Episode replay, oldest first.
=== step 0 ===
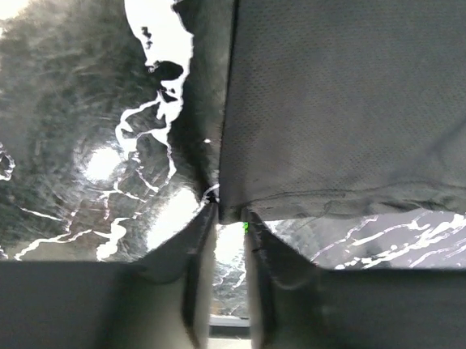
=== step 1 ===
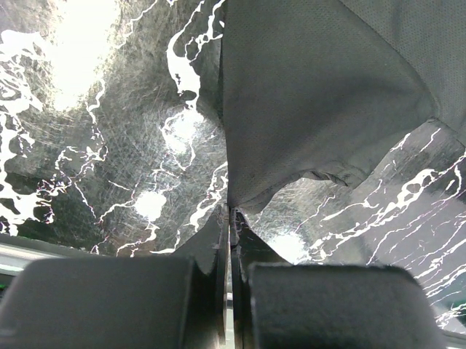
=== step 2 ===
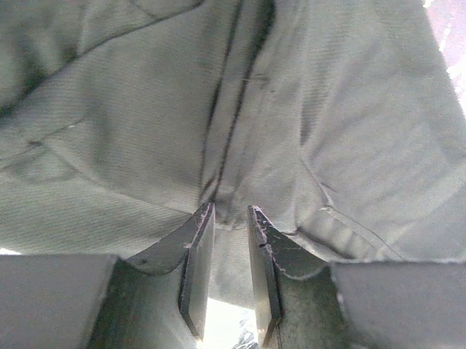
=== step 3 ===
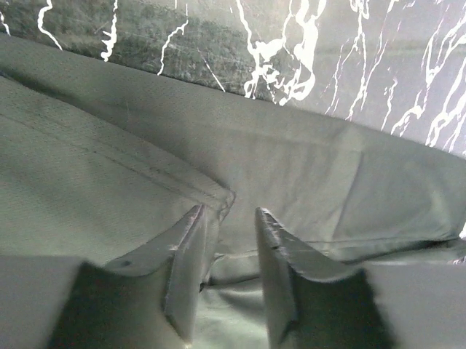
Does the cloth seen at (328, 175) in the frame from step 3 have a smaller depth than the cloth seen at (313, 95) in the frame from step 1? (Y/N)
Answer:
N
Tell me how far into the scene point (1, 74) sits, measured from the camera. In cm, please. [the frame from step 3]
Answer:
~12.1 cm
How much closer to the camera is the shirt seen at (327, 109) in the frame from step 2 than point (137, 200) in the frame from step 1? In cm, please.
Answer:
5.2 cm
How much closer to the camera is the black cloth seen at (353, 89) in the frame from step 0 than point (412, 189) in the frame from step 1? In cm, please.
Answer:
13.4 cm
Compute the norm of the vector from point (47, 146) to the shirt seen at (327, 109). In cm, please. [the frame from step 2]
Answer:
~14.2 cm
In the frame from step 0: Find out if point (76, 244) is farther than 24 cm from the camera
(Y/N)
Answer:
N
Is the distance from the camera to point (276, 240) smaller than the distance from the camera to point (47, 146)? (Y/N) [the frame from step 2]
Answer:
Y
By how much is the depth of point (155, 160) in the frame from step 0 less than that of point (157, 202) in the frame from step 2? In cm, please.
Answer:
4.5 cm
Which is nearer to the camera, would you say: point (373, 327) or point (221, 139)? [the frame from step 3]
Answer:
point (373, 327)
